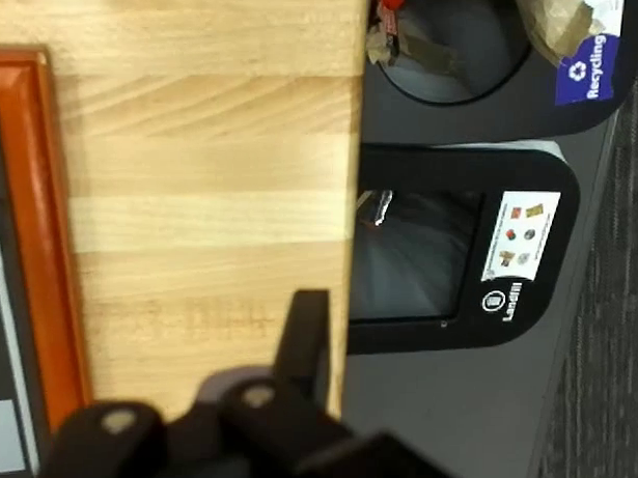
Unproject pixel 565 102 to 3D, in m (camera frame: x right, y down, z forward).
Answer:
(0.292, -0.162, 0.874)

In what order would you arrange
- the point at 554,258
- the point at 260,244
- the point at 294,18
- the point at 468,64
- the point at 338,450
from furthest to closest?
the point at 554,258, the point at 468,64, the point at 260,244, the point at 294,18, the point at 338,450

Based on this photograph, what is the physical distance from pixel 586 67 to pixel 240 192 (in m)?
0.65

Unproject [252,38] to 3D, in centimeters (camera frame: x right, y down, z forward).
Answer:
(-2.6, -8.0, 30.9)

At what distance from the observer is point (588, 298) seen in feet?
5.64

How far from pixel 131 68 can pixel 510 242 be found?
0.72 m

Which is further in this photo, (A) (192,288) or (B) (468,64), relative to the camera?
(B) (468,64)

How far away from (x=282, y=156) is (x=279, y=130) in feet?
0.04

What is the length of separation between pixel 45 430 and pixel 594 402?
1761 mm

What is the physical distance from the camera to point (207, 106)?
1.047 feet

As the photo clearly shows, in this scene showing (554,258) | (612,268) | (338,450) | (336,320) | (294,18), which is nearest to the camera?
(338,450)

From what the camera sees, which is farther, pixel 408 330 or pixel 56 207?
pixel 408 330

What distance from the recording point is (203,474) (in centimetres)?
11.2

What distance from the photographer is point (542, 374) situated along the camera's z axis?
178.3cm

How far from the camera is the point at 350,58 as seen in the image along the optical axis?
1.047 feet

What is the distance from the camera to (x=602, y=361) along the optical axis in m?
1.82

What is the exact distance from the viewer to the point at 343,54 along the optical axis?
1.044 feet

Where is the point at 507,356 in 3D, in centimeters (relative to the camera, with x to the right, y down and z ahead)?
(43.9, 27.3, 173.4)

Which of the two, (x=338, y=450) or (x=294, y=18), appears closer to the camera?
(x=338, y=450)

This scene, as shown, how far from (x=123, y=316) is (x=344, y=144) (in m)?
0.13

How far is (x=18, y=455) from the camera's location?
35.9 centimetres

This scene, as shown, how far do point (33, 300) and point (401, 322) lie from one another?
72.8 cm

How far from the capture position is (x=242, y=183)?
33.8 centimetres
